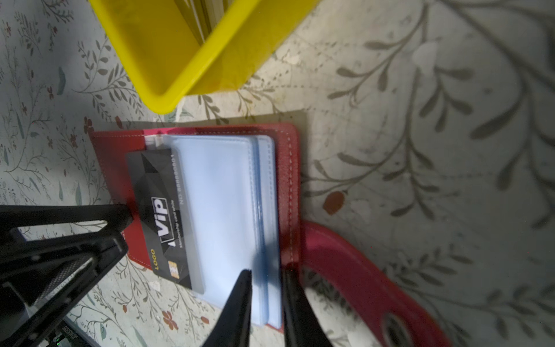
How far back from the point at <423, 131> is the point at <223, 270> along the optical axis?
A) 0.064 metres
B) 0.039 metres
B
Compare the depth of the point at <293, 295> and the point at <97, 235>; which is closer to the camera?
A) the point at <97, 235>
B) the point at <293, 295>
B
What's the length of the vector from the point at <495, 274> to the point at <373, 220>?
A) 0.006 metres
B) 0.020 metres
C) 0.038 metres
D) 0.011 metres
C
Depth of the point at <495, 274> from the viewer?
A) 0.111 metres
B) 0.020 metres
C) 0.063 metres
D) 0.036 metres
C
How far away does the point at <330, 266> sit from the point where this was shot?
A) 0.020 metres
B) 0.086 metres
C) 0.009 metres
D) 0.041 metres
B
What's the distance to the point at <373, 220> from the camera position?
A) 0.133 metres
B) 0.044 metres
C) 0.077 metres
C
